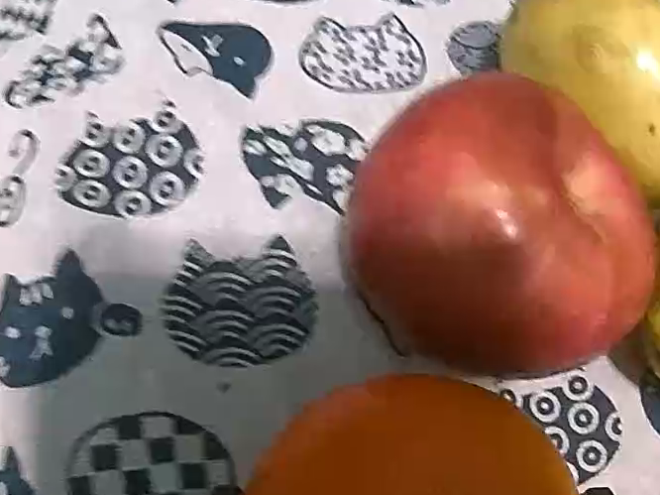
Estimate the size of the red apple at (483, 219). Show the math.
Physical size ≈ 6.7 cm
Edge pixels: (401, 114), (590, 357)
Size in pixels = √((590 - 401)² + (357 - 114)²) = 308 px
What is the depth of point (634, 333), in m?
0.18
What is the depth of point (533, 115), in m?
0.12
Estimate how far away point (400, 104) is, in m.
0.19
